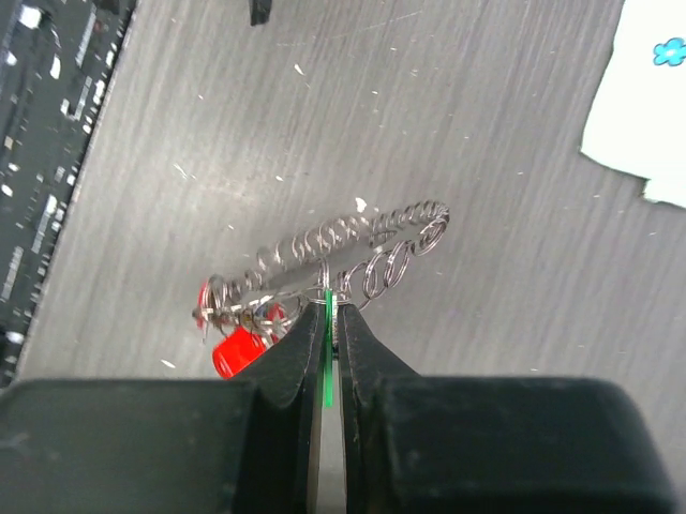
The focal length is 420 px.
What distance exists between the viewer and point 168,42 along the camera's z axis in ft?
0.94

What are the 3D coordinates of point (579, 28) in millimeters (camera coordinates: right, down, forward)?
(191, -184, 328)

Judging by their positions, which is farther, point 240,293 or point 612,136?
point 612,136

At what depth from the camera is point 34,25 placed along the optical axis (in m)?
0.27

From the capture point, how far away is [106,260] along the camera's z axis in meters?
0.29

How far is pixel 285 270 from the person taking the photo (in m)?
0.31

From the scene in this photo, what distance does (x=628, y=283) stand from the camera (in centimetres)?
35.7

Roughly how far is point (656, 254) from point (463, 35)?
24.6 centimetres

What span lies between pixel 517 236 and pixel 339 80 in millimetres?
184

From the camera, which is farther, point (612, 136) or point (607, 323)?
point (607, 323)

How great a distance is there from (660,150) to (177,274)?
392mm

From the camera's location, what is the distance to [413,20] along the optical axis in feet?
1.01

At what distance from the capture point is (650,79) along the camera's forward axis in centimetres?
33.3

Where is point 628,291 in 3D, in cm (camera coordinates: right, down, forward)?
(25.0, 2.6, 35.7)

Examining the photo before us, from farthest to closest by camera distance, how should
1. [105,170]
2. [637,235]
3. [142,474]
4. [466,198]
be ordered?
1. [637,235]
2. [466,198]
3. [105,170]
4. [142,474]

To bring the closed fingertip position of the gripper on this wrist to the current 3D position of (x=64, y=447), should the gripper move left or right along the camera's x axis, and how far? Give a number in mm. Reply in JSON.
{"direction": "left", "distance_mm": 18}

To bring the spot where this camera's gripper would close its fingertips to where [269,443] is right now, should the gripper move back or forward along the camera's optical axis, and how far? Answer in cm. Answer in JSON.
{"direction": "back", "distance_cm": 10.0}

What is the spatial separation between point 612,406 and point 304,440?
5.4cm

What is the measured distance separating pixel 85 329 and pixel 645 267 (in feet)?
1.48

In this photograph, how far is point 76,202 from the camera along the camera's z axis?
0.946ft

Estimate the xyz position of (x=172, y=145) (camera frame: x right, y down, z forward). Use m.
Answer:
(-0.116, -0.082, 0.294)

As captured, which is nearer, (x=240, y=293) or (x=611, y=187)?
(x=240, y=293)

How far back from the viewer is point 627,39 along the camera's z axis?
33.1 cm

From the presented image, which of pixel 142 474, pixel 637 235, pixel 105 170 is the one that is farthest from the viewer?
pixel 637 235

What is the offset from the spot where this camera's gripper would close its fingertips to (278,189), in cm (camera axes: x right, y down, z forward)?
(-4.1, -7.1, 15.8)

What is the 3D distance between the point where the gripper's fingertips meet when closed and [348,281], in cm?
16.6

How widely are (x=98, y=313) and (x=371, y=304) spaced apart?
199mm
